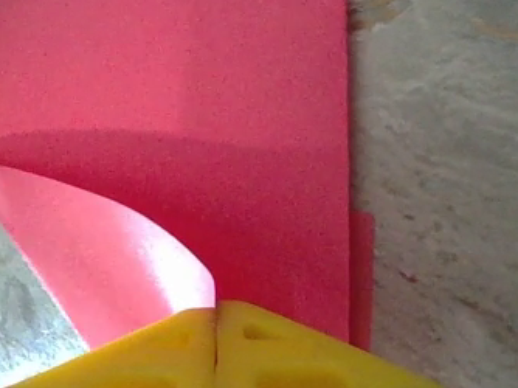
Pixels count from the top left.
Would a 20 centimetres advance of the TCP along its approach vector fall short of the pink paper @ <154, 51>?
Nope
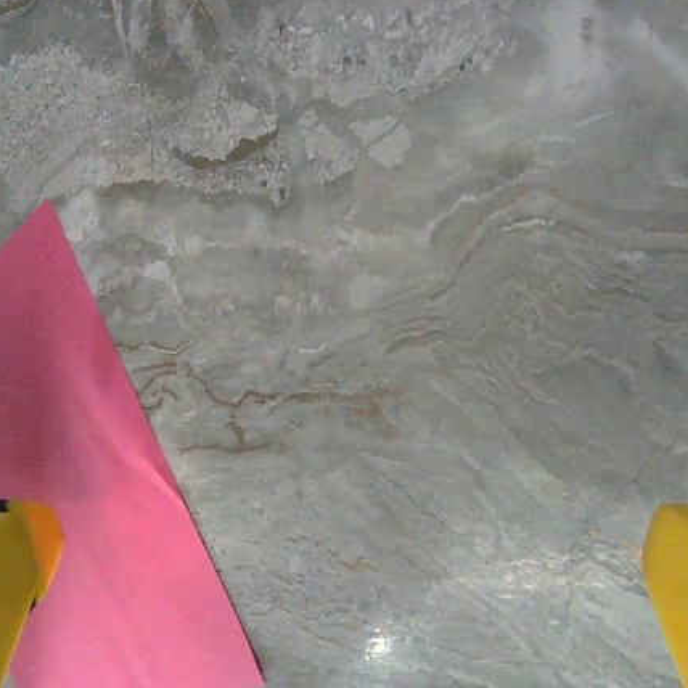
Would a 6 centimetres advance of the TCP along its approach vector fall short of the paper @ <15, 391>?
Yep
